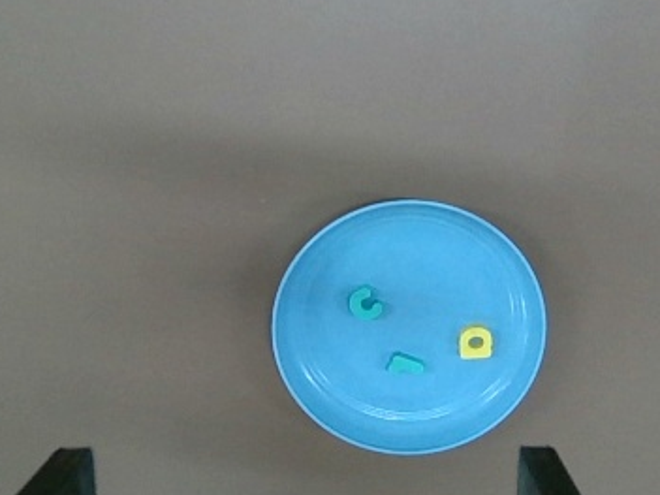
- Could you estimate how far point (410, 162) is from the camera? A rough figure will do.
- Approximately 52 centimeters
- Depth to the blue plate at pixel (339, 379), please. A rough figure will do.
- Approximately 56 centimeters
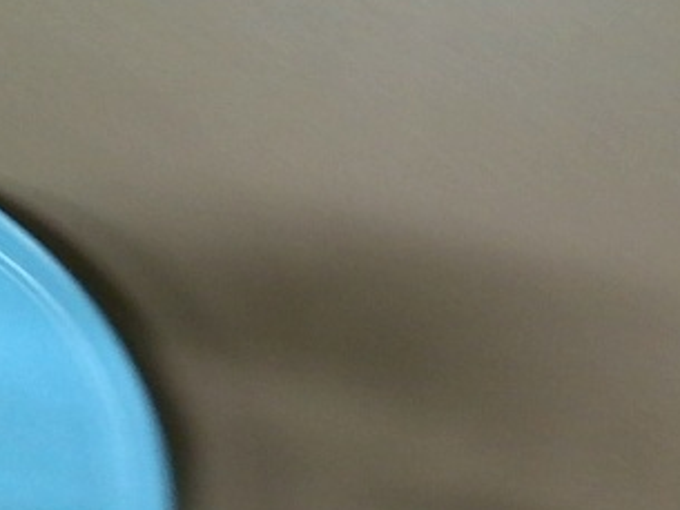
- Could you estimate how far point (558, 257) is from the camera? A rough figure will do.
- Approximately 24 centimeters
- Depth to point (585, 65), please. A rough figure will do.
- Approximately 23 centimeters
